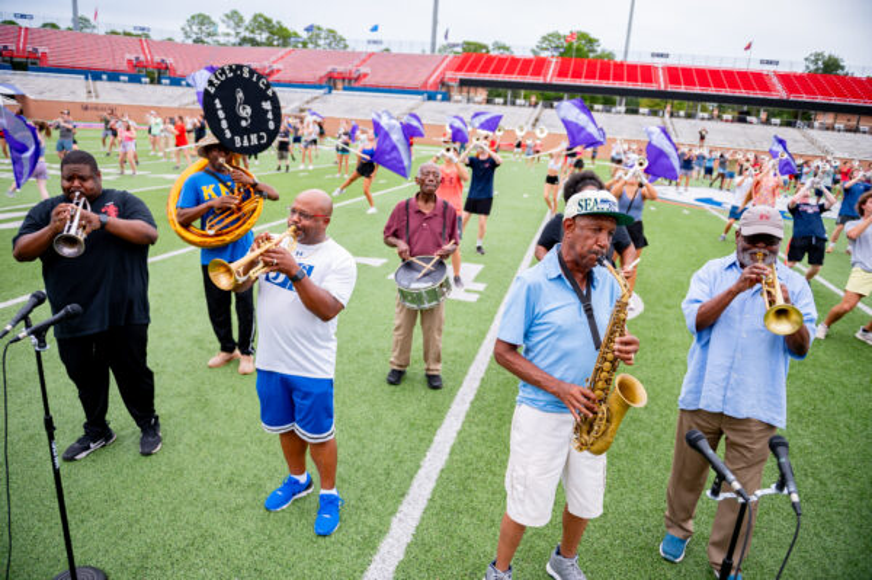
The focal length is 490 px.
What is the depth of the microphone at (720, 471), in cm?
204.5
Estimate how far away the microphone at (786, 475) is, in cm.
199.5
